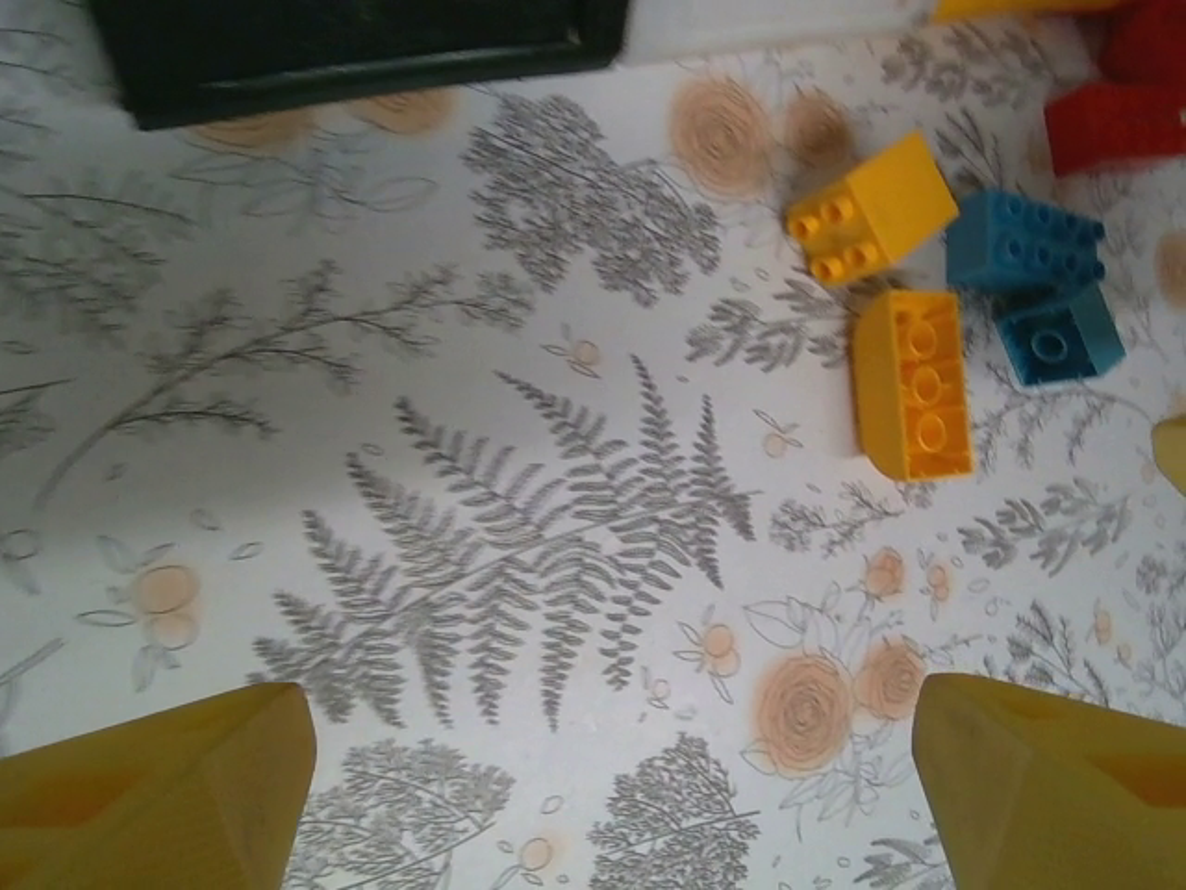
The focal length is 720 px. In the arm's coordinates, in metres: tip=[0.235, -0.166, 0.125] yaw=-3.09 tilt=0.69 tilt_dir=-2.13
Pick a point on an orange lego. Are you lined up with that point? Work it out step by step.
Orange lego: at (908, 347)
Spot straight below the gripper: (436, 613)
Offset right in the image ≈ 0.153 m
Offset up in the image ≈ 0.079 m
Image right, in the arm's axes = (cos(yaw), sin(yaw)) = (cos(-3.09), sin(-3.09)) = (-0.999, -0.052)
Image up, in the arm's axes = (-sin(yaw), cos(yaw)) = (0.052, -0.999)
Move = offset right * image right + offset up * image up = 0.153 * (-0.999, -0.052) + 0.079 * (0.052, -0.999) = (-0.149, -0.087) m
Goal = tip + move = (0.235, -0.166) + (-0.149, -0.087) = (0.086, -0.253) m
Length of the move = sqrt((-0.149)^2 + (-0.087)^2) = 0.173 m
Lined up (within 0.02 m)? 0.173 >= 0.02, so no
